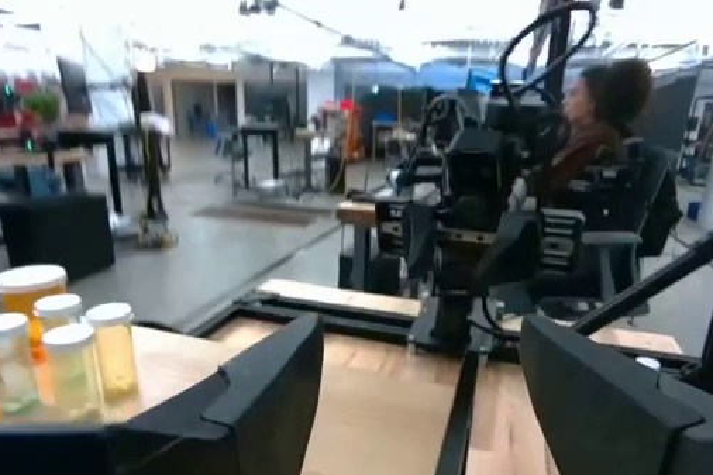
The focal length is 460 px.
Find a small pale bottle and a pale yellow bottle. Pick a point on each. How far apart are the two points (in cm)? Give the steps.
Small pale bottle: at (2, 330), depth ≈ 27.6 cm
Pale yellow bottle: at (109, 316), depth ≈ 30.0 cm
Offset across the image ≈ 5.1 cm
Depth offset = 30.0 - 27.6 = 2.4 cm
Distance = √(offset across the image² + depth offset²) = √(5.1² + 2.4²) = 5.6 cm
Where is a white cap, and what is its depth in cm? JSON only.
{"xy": [37, 276], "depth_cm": 34.6}
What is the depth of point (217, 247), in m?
3.92
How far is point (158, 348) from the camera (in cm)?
38.0
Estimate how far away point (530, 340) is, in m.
0.10
